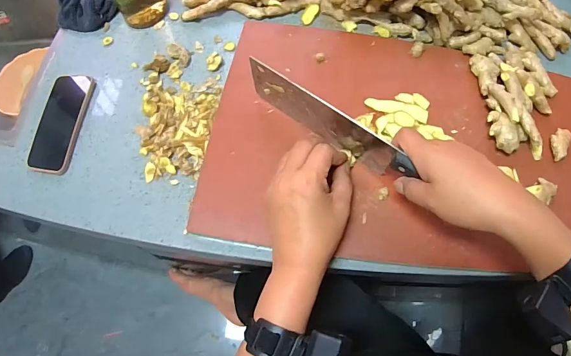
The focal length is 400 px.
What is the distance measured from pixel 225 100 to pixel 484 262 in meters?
0.364

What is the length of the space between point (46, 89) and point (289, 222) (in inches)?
17.27

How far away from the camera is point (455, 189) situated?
0.304 m

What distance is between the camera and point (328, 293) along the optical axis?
0.514m

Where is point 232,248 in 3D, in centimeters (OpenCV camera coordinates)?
(-5.7, 7.7, 42.0)

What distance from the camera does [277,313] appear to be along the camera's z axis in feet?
1.152

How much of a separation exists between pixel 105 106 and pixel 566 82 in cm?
65.8

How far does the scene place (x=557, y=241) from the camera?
0.869 feet

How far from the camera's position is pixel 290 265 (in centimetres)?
36.1

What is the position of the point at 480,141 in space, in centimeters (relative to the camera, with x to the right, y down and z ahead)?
(23.7, -4.2, 43.9)

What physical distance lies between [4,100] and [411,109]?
836mm

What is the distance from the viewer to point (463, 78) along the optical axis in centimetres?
47.4

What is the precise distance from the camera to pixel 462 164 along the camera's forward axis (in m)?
0.307

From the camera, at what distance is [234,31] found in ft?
1.724

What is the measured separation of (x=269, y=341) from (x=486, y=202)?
0.222 meters

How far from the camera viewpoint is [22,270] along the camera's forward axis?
46.72 inches

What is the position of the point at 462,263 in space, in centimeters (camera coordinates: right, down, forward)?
(19.4, 9.8, 40.1)
